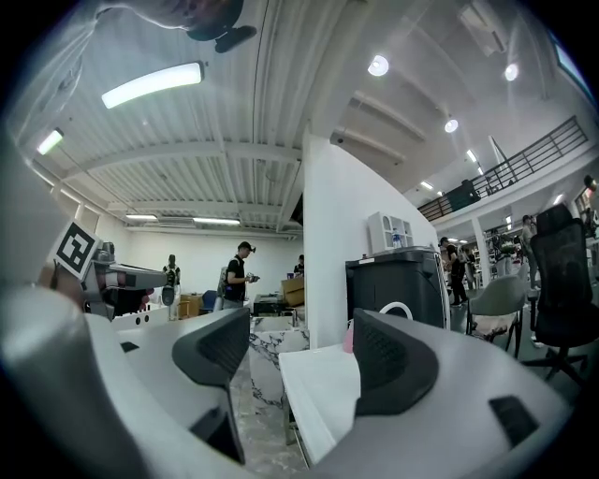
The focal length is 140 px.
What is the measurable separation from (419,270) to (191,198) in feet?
13.088

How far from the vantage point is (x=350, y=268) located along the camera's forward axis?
1024 millimetres

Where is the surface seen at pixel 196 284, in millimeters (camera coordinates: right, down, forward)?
(-3052, 1311, 3467)

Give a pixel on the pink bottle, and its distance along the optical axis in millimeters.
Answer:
(348,338), 664 millimeters

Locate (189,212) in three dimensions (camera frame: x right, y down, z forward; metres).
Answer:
(-3.023, -0.735, 3.227)

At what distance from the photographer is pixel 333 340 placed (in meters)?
0.846

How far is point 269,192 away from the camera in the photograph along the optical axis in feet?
9.046

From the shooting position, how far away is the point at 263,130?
1.467 meters

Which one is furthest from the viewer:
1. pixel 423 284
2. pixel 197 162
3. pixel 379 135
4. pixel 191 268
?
pixel 379 135

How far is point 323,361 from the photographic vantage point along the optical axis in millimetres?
558

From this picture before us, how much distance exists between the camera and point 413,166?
4691 millimetres

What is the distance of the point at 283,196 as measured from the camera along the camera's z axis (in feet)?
9.665

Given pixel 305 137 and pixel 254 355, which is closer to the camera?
pixel 254 355

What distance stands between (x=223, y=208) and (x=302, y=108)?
2.599 m

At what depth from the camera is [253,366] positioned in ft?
2.650

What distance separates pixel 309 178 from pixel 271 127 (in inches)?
36.42

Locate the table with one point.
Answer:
[322,394]

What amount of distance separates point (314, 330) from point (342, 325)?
0.660ft

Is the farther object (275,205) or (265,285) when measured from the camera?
(265,285)
